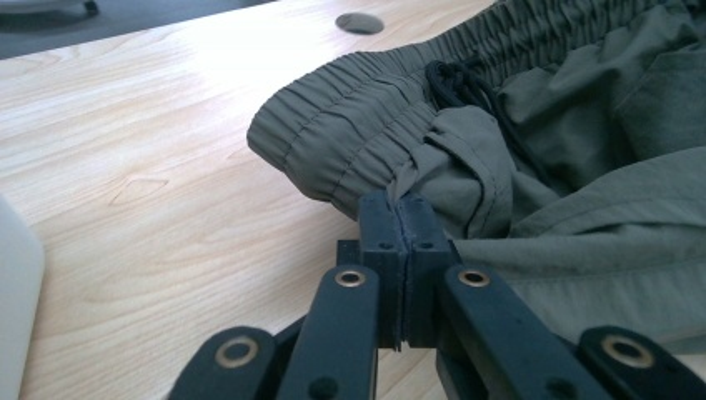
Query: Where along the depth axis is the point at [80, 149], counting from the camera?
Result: Close to 22.1 cm.
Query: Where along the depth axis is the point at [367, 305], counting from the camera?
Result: Close to 6.4 cm.
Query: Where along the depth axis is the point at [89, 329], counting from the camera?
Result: Close to 15.5 cm.
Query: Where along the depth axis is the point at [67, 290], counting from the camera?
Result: Close to 16.4 cm.
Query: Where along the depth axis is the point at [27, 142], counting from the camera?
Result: Close to 22.0 cm.
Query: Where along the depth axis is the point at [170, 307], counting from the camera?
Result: Close to 16.4 cm.
